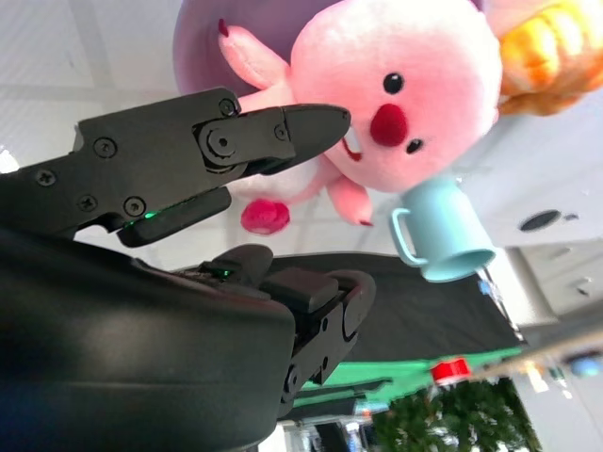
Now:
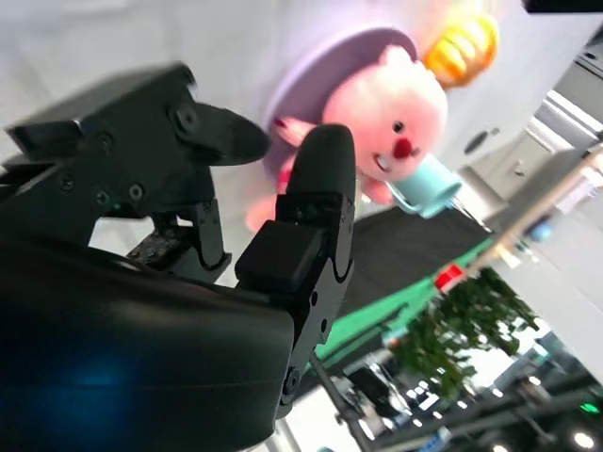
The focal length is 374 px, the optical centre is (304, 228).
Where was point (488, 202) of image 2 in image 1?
[534, 308]
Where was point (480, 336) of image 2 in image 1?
[474, 448]
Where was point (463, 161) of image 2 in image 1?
[514, 240]
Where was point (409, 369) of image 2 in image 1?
[384, 447]
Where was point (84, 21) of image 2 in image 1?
out of view
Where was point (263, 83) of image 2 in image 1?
out of view
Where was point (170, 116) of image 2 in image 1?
on the gripper
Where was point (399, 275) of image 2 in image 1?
[391, 343]
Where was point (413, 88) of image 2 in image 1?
[443, 21]
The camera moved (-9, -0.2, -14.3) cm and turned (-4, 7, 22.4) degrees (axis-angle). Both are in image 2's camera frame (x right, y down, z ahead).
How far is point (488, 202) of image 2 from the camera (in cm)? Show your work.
In image 1: (534, 308)
Lens distortion: small
With the camera's turn undone = (534, 308) rotated by (4, -7, -22.4) degrees = (482, 199)
Shift in x = 482 - 488 = -6 px, too small to triangulate
Estimated depth ≈ 174.8 cm
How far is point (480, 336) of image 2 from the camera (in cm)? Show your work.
In image 1: (474, 448)
Lens distortion: small
With the camera's turn undone = (474, 448) rotated by (4, -7, -22.4) degrees = (477, 339)
Shift in x = 477 - 480 = -3 px, too small to triangulate
Estimated depth ≈ 392.0 cm
